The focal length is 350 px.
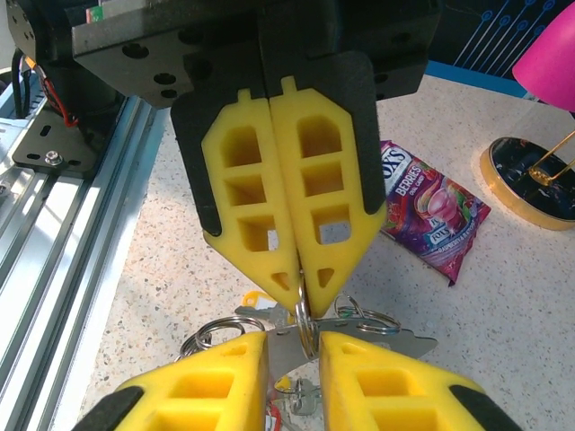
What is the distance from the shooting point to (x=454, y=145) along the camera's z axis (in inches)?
20.18

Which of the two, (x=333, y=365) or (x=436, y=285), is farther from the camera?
(x=436, y=285)

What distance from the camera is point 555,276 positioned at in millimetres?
410

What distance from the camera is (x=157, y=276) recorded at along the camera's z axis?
0.967ft

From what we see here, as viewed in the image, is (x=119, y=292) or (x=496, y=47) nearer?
(x=119, y=292)

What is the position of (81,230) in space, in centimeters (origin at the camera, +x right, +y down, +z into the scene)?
(-18.0, 1.0, 30.3)

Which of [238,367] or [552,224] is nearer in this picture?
[238,367]

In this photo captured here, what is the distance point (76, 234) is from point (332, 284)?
0.280 metres

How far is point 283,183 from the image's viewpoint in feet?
0.304

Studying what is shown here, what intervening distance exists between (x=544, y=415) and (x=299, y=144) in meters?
0.365

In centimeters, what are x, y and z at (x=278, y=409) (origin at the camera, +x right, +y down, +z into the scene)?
(-0.8, 13.8, 25.4)

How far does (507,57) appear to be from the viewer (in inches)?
26.67

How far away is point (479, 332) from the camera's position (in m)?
0.339

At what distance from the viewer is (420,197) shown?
38.3cm

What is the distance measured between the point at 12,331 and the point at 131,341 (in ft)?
0.266

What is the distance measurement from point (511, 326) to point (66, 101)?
0.492 m

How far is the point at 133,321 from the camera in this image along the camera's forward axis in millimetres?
270
